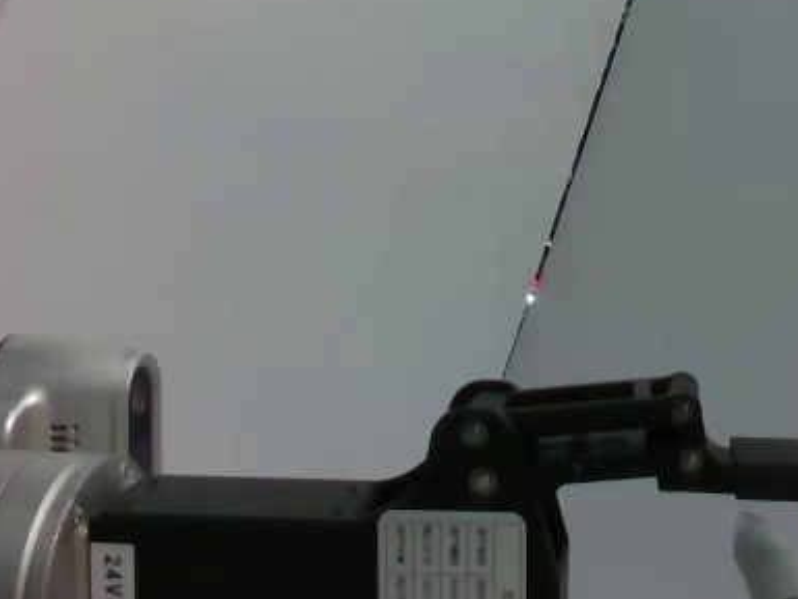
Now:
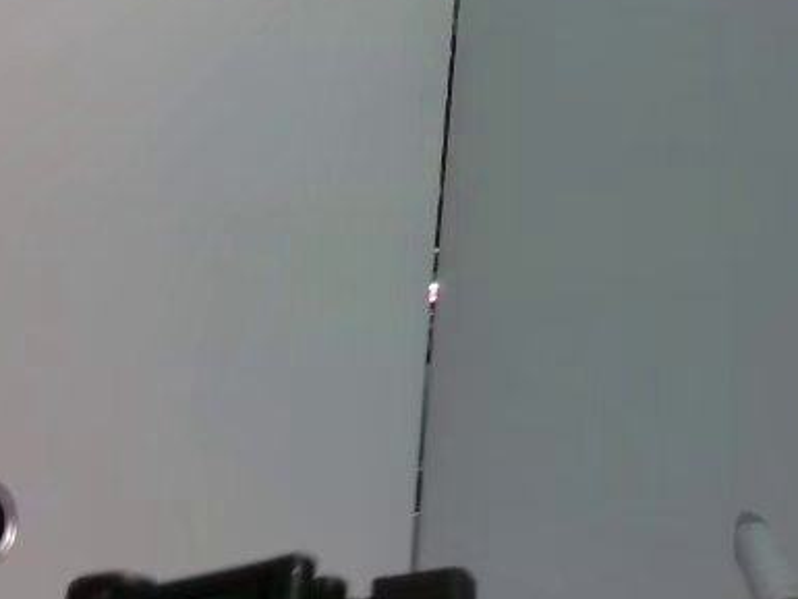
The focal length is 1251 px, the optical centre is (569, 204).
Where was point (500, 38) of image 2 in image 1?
[669, 42]
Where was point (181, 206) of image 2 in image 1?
[331, 125]
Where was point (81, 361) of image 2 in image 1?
[204, 248]
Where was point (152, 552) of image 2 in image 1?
[221, 448]
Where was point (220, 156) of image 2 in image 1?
[379, 87]
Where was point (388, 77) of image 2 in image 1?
[550, 53]
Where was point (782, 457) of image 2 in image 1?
out of view
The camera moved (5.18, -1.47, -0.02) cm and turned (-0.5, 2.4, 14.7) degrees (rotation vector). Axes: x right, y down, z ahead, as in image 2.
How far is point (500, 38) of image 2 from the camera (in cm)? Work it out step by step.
In image 1: (669, 42)
Lens distortion: small
Corrected for the turn = (669, 42) rotated by (0.5, -2.4, -14.7) degrees = (571, 18)
Disparity in x = 571 - 500 = 71 px
Pixels from centre = 571 - 569 = 2 px
Depth = (focal length * move right - pixels from centre * move ahead) / disparity = (1251 * 5.18 - 2 * (-0.02)) / 71 = (6480.18 - (-0.04)) / 71 = 6480.22 / 71 = 91.3 cm
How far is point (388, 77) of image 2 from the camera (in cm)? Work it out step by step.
In image 1: (550, 53)
Lens distortion: small
Corrected for the turn = (550, 53) rotated by (0.5, -2.4, -14.7) degrees = (459, 58)
Disparity in x = 459 - 388 = 71 px
Pixels from centre = 459 - 569 = -110 px
Depth = (focal length * move right - pixels from centre * move ahead) / disparity = (1251 * 5.18 - (-110) * (-0.02)) / 71 = (6480.18 - 2.2) / 71 = 6477.98 / 71 = 91.2 cm
